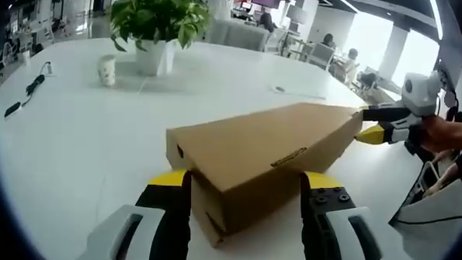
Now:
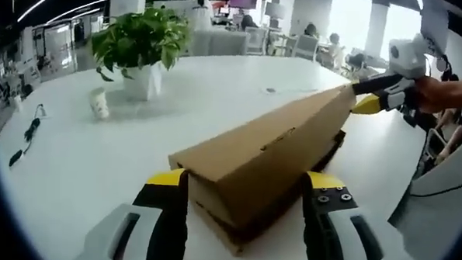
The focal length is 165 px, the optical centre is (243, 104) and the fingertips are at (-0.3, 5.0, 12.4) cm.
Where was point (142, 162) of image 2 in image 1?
[141, 134]
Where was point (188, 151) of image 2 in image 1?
[189, 132]
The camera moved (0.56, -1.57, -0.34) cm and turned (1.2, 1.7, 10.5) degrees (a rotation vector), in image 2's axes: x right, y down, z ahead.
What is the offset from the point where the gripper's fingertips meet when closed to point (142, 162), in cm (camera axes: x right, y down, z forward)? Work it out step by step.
Match in image 1: (141, 134)
Lens distortion: too large to triangulate
Depth ≈ 28.0 cm
Right of the camera ≈ -20.9 cm
Down from the camera ≈ 12.2 cm
From the fingertips = (right, down, depth) - fingertips = (-20.9, 12.2, 28.0) - (-0.3, 5.0, 12.4) = (-20.6, 7.2, 15.6) cm
Is that point where the fingertips would close? no
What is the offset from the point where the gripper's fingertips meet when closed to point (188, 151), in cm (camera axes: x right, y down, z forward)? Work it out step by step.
Match in image 1: (189, 132)
Lens distortion: too large to triangulate
Depth ≈ 15.7 cm
Right of the camera ≈ -5.6 cm
Down from the camera ≈ 4.8 cm
From the fingertips = (right, down, depth) - fingertips = (-5.6, 4.8, 15.7) - (-0.3, 5.0, 12.4) = (-5.3, -0.2, 3.3) cm
Is that point where the fingertips would close? no
